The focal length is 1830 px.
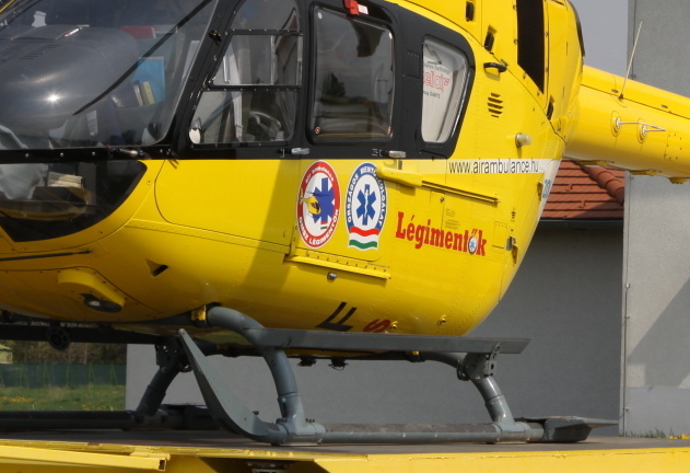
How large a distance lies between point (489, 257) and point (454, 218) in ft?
2.01

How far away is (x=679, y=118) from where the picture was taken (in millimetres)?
14367

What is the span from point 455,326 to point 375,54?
2280mm

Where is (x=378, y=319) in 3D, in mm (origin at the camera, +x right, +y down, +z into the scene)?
(217, 525, 11705)

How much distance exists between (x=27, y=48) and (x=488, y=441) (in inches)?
164

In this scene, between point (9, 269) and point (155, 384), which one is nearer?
point (9, 269)

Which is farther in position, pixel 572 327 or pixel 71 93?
pixel 572 327

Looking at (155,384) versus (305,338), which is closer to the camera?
(305,338)

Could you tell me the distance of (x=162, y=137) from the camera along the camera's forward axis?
32.6 ft

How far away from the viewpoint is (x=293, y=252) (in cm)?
1075

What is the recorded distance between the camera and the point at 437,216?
462 inches

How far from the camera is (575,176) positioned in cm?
2463

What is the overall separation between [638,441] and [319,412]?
11887 mm

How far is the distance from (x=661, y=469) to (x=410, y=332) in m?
1.84

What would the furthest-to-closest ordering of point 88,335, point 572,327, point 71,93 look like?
point 572,327 > point 88,335 > point 71,93

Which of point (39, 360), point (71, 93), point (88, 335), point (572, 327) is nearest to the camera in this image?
point (71, 93)

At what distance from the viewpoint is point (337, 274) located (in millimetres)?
11108

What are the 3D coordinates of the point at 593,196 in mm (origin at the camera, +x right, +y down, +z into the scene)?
(3271, -523, 23989)

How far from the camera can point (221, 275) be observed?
412 inches

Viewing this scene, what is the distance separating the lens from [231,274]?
34.5 feet

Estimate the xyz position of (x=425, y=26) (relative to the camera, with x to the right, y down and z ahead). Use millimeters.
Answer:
(506, -1312, 11390)

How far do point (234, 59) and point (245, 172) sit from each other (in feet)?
2.11

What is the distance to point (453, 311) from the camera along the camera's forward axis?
1220 centimetres
